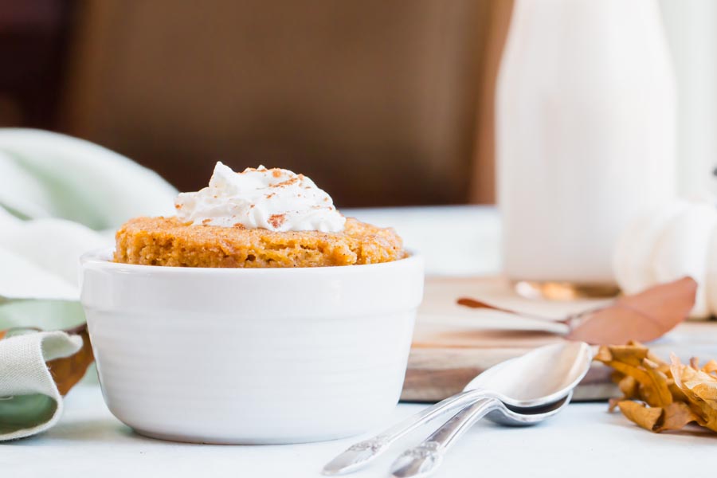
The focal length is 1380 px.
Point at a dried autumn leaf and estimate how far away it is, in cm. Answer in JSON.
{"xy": [622, 315], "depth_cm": 46.6}
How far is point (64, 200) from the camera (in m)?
0.578
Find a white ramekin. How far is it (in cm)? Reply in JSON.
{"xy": [251, 346], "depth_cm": 36.3}
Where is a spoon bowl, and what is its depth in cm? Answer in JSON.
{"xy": [534, 375], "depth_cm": 41.6}
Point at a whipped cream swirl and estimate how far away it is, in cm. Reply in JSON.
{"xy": [260, 202], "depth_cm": 38.4}
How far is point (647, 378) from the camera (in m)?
0.405
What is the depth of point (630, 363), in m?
0.414
